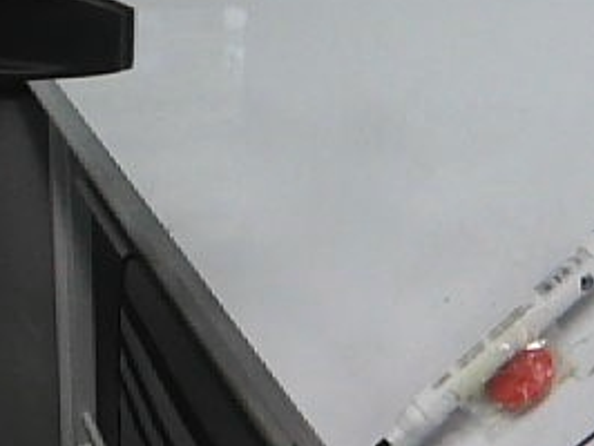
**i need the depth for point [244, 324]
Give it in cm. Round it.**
about 56 centimetres

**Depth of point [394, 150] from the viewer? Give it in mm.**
about 561 millimetres

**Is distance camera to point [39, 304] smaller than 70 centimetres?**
nope

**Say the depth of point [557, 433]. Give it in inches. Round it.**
about 16 inches

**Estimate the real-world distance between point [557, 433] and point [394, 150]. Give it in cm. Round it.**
about 21 centimetres

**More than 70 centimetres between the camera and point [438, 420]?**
nope

